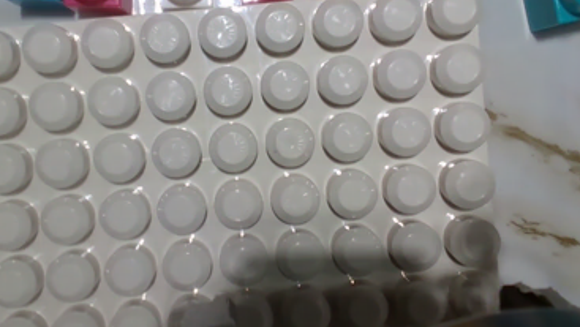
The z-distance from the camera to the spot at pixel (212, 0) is 41 cm.
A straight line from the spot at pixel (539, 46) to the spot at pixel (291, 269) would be 20 cm long.
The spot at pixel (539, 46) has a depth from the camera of 43 cm.
